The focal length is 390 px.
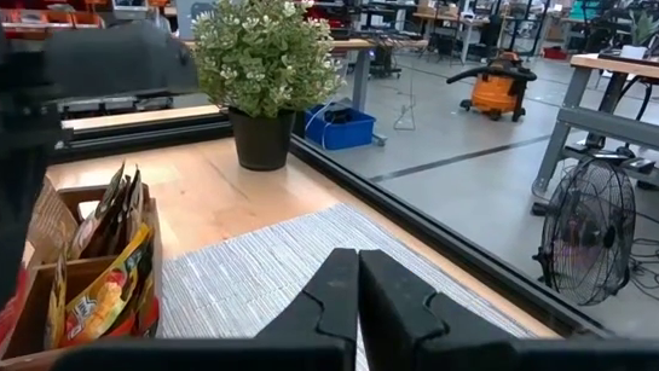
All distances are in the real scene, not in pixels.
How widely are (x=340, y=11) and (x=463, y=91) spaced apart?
1940mm

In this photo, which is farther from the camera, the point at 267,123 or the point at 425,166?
the point at 425,166

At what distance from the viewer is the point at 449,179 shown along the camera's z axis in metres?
2.608

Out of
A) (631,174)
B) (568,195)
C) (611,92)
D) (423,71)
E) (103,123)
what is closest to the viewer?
(103,123)

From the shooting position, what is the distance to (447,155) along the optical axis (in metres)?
2.987

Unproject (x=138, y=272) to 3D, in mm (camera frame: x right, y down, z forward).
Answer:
(-112, 51, 224)

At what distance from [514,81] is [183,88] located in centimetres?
410.7

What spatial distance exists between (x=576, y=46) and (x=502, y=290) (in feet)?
17.290

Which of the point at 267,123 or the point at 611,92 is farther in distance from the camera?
the point at 611,92

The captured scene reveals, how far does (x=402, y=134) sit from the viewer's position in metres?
3.351

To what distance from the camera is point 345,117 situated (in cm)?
320.3

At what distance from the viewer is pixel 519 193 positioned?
2493mm

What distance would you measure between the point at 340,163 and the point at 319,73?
122 mm

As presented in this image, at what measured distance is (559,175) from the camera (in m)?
2.554

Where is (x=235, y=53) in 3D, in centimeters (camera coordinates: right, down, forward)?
(-10.0, -14.0, 41.4)

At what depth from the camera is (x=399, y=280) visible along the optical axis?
81 mm

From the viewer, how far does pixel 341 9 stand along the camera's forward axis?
3749 millimetres
